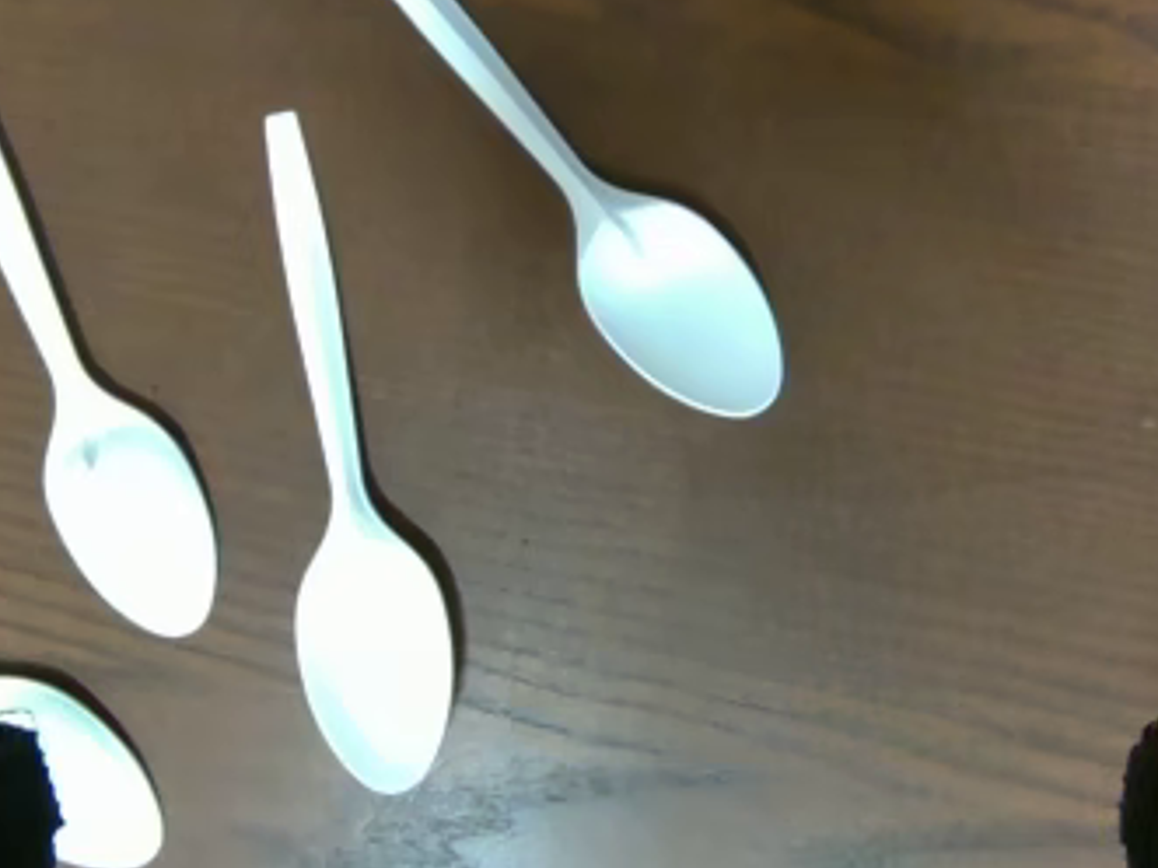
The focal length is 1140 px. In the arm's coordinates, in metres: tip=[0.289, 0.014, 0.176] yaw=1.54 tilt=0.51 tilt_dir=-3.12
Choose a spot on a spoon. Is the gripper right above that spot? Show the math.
Spoon: pixel (103, 789)
Going straight down, the gripper lands at: (590, 565)
Gap right in the picture ≈ -0.121 m
Gap up in the picture ≈ -0.058 m
Picture right, in the arm's axes = (cos(yaw), sin(yaw)) = (cos(1.54), sin(1.54)) = (0.031, 1.000)
Picture up, in the arm's axes = (-sin(yaw), cos(yaw)) = (-1.000, 0.031)
Move = gap right * picture right + gap up * picture up = -0.121 * (0.031, 1.000) + (-0.058) * (-1.000, 0.031) = (0.054, -0.123) m
Target = tip + move = (0.289, 0.014) + (0.054, -0.123) = (0.343, -0.109) m
Length of the move = sqrt(0.054^2 + (-0.123)^2) = 0.134 m
Lined up (within 0.02 m)? 0.134 >= 0.02, so no
